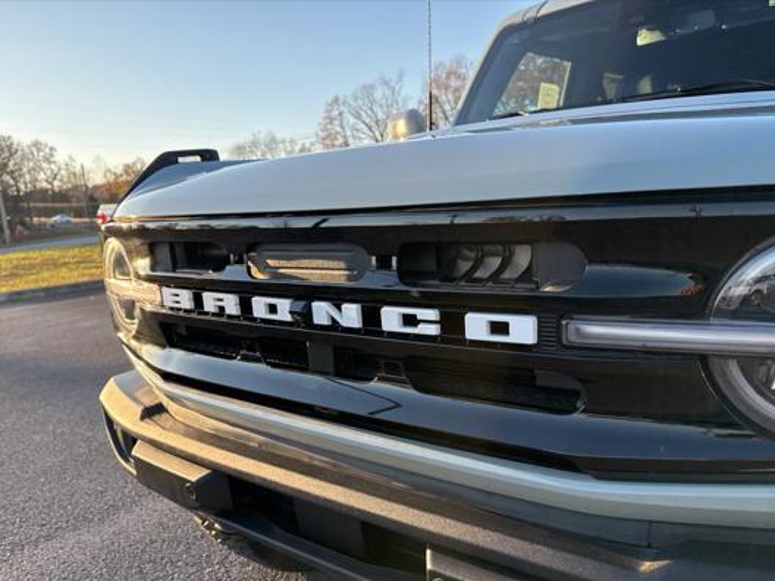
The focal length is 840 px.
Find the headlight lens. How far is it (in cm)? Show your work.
Pixel: (124, 288)
Endpoints: (110, 238), (134, 333)
Apparent size = sqrt((134 - 110)^2 + (333 - 238)^2) = 98 px
Physical size ≈ 20.4 cm
Distance = focal length * physical size / apparent size = 840 * 20.4 / 98 = 174.9 cm
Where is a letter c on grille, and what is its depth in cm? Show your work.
Pixel: (402, 320)
Endpoints: (380, 317), (441, 326)
Apparent size = sqrt((441 - 380)^2 + (326 - 317)^2) = 62 px
Physical size ≈ 8.9 cm
Distance = focal length * physical size / apparent size = 840 * 8.9 / 62 = 120.6 cm
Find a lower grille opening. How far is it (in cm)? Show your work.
Pixel: (397, 368)
Endpoints: (165, 336), (581, 398)
Apparent size = sqrt((581 - 165)^2 + (398 - 336)^2) = 421 px
Physical size ≈ 62.6 cm
Distance = focal length * physical size / apparent size = 840 * 62.6 / 421 = 124.9 cm
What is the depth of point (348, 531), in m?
1.352
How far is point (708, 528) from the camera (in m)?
1.042
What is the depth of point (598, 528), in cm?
109.5
